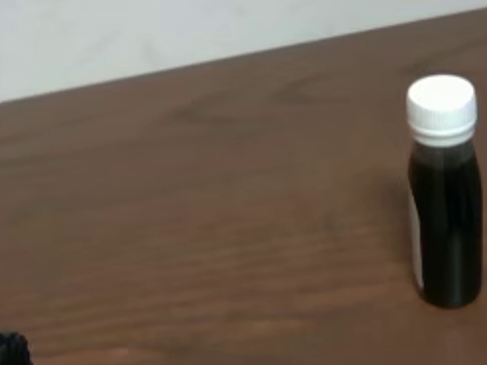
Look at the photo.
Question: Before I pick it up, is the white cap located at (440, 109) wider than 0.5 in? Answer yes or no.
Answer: Yes.

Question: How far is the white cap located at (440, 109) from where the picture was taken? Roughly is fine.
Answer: Around 27 cm.

